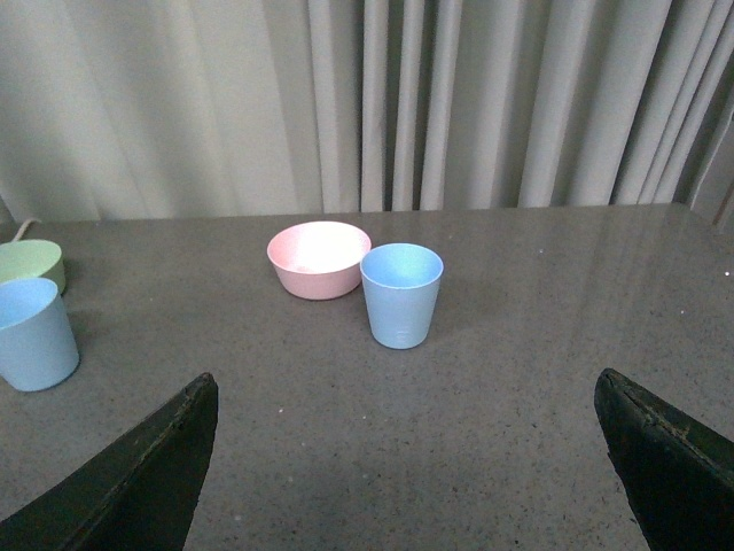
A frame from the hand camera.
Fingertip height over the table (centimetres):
22.7
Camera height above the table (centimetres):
30.1
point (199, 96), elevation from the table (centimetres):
17.6
